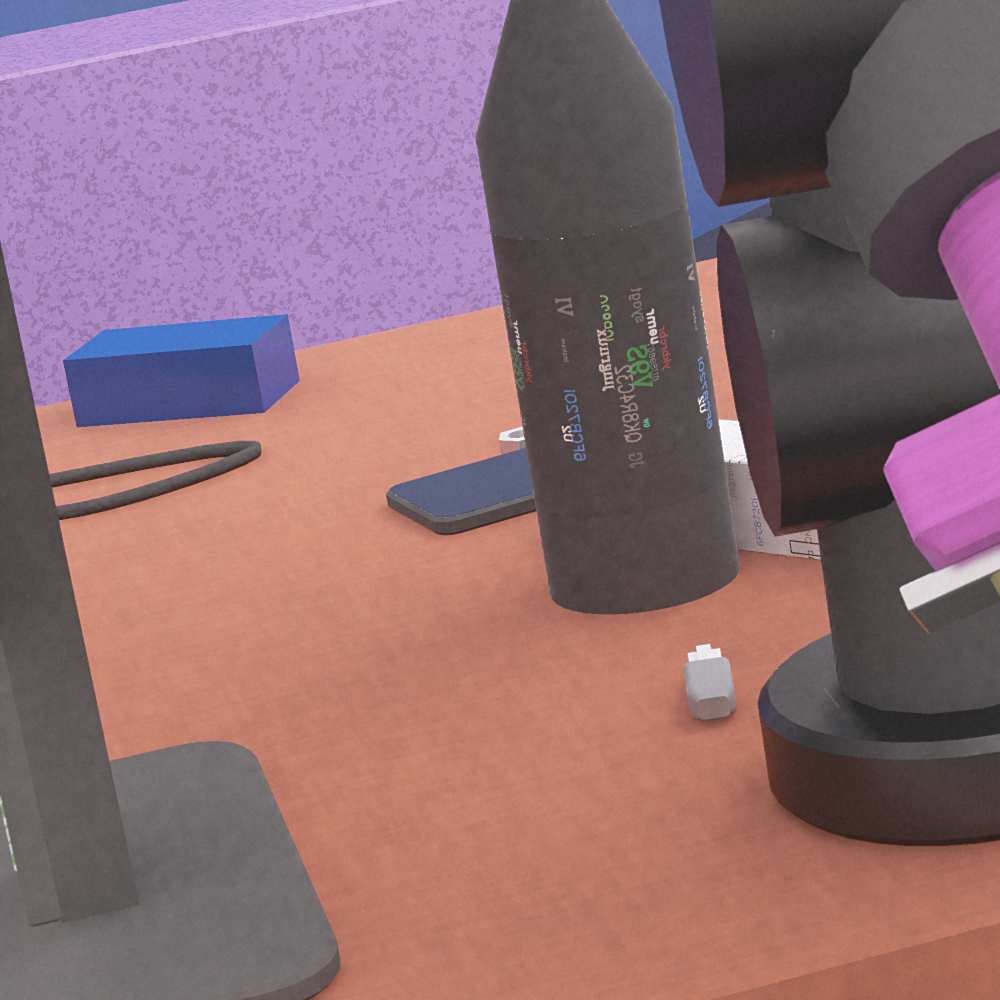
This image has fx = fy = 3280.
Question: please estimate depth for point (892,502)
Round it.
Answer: 1.0 m.

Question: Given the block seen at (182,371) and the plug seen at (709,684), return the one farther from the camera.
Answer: The block.

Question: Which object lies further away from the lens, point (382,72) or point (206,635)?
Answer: Point (382,72).

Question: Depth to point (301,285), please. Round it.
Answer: 3.3 m.

